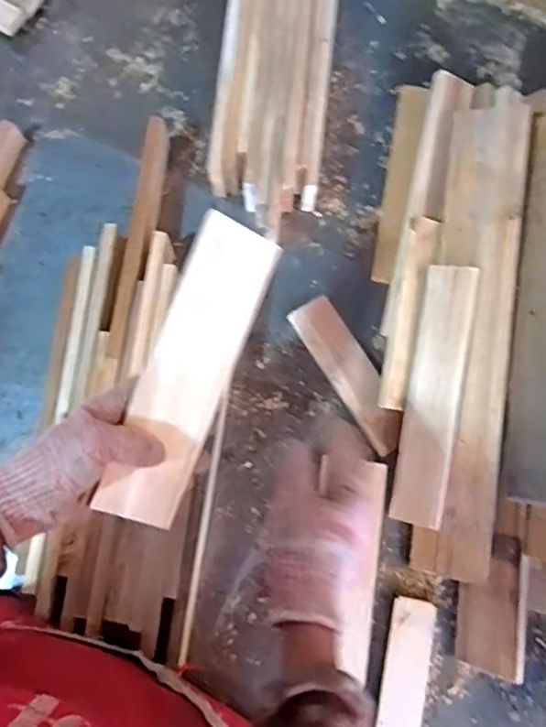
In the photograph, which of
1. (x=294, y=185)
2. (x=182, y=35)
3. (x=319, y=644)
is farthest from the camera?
(x=182, y=35)

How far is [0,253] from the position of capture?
2.316ft

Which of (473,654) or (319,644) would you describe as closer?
(319,644)

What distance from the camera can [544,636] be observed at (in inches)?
25.04

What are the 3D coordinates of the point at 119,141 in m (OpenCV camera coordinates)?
(-0.193, -0.280, 0.732)

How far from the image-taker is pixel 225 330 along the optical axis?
1.591 ft

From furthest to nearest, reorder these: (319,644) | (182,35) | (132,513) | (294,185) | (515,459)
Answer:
(182,35) > (294,185) > (515,459) > (132,513) > (319,644)

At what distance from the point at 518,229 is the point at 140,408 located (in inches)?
17.44

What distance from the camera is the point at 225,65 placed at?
2.205 ft

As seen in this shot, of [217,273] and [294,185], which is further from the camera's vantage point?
[294,185]

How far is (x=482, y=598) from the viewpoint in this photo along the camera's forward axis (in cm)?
61.6

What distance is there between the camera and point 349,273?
2.295 ft

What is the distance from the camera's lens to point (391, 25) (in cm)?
76.5

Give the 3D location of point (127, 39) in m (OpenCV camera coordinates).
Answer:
(-0.188, -0.419, 0.752)

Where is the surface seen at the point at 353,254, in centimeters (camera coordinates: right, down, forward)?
(9.7, -13.3, 70.3)

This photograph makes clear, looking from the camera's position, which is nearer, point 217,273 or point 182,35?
point 217,273

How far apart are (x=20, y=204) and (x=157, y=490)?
1.465 feet

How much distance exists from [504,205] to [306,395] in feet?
0.993

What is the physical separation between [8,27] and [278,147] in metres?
0.395

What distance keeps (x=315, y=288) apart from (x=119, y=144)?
309mm

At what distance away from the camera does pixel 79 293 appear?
0.639 m

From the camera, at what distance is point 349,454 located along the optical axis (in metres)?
0.514

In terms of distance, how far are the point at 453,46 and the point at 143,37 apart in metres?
0.403
